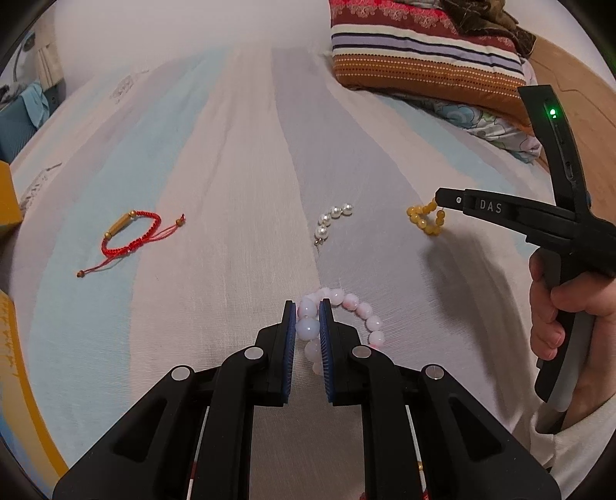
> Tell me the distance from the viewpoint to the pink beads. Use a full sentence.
The distance from the camera to the pink beads comes out to 164 mm.
